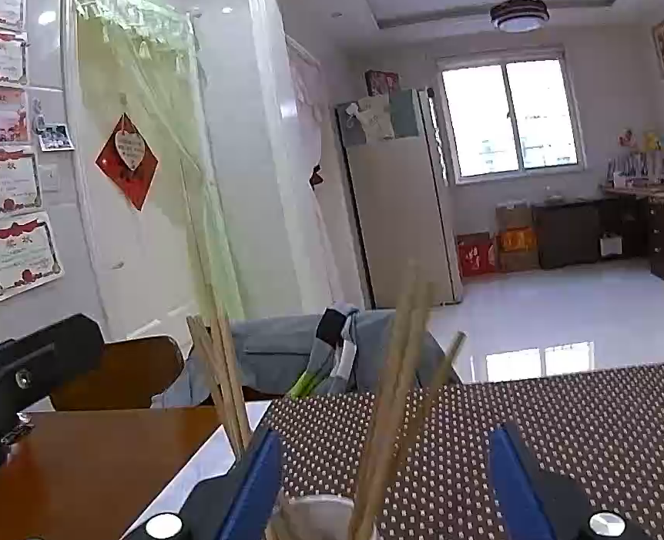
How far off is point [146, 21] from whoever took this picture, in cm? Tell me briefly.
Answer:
The camera sees point [146, 21] at a depth of 177 cm.
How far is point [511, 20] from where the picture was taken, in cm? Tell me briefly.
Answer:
Relative to the camera, point [511, 20] sits at a depth of 310 cm.
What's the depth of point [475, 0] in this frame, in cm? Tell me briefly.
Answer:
In camera coordinates, point [475, 0] has a depth of 369 cm.
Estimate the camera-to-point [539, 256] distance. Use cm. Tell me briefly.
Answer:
Point [539, 256] sits 422 cm from the camera.
